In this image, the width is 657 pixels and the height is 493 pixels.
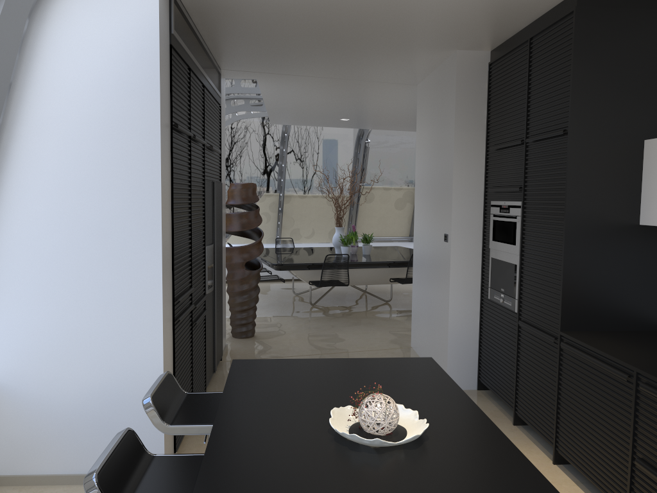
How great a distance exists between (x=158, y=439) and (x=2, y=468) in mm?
897

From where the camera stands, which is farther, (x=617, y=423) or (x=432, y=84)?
(x=432, y=84)

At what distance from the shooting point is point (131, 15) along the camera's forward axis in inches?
121

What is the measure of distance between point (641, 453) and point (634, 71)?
2.18 m

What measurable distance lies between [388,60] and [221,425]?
3984 millimetres

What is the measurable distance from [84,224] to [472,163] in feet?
10.2

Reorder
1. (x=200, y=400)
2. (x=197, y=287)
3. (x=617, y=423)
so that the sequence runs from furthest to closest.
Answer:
(x=197, y=287) > (x=617, y=423) > (x=200, y=400)

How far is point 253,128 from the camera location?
10682 millimetres

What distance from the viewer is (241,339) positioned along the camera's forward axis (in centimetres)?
665

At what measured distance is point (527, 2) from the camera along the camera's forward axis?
3.59 metres

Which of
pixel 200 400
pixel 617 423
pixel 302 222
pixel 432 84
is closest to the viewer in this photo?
pixel 200 400

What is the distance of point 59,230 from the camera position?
3.16 m

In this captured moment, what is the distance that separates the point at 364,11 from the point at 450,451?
2.97m

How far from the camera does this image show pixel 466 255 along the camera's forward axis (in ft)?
16.0

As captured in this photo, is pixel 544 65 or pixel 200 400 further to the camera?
pixel 544 65

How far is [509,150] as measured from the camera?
14.3 ft

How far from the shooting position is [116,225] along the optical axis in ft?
10.4

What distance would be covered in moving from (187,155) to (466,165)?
7.62 feet

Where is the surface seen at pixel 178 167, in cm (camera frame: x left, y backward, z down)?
(95, -358, -50)

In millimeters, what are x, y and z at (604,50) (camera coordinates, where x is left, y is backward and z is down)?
(-1647, -3393, -1169)

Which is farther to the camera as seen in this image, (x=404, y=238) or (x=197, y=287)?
(x=404, y=238)

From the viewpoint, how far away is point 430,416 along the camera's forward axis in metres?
2.11

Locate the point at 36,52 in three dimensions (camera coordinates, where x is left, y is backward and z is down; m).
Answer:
(1.57, -3.07, -1.05)
